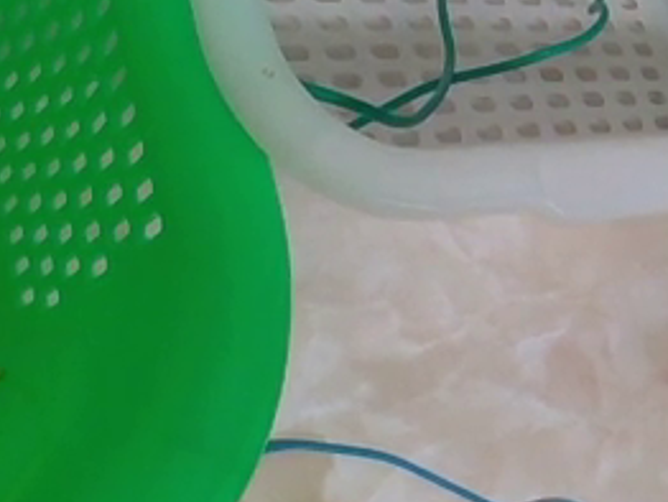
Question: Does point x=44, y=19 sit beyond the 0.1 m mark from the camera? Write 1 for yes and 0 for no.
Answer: 1

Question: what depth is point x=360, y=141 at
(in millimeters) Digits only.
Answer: 177

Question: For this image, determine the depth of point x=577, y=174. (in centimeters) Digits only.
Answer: 19.7

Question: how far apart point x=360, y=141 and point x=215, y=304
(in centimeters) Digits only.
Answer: 3.8

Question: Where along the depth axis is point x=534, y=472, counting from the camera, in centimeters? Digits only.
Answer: 29.9

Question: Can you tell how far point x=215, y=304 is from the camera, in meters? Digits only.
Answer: 0.169

